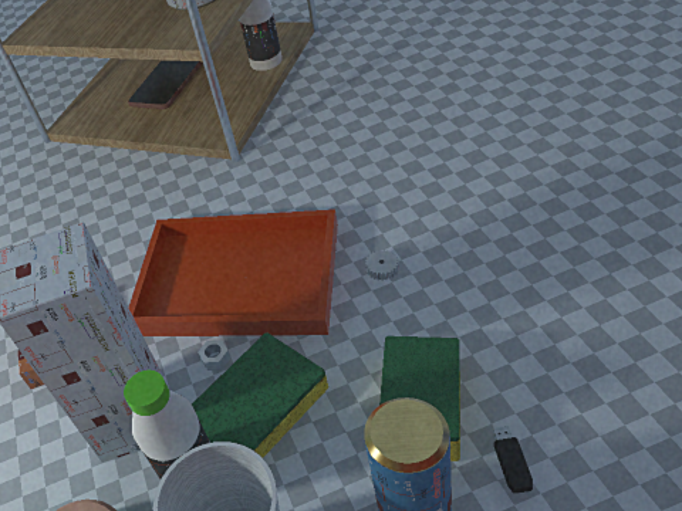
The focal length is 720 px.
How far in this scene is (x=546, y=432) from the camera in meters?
0.603

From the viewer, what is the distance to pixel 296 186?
845 mm

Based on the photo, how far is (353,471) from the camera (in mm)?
594

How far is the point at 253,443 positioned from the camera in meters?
0.588

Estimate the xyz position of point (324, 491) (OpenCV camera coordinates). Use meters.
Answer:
(-0.014, 0.191, 0.584)

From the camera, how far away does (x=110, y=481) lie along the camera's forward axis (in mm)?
606

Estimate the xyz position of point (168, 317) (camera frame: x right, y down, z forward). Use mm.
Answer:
(-172, 62, 699)

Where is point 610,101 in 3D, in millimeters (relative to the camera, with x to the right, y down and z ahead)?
(302, -176, 877)

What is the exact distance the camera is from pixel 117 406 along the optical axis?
0.573 meters

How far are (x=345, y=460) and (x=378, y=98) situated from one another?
50.7cm

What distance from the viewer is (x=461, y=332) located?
26.67 inches

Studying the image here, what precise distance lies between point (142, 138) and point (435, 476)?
64.0 centimetres

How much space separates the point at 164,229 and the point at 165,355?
17.0 cm

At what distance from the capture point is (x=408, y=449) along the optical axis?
1.497 feet

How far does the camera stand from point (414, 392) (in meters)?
0.595
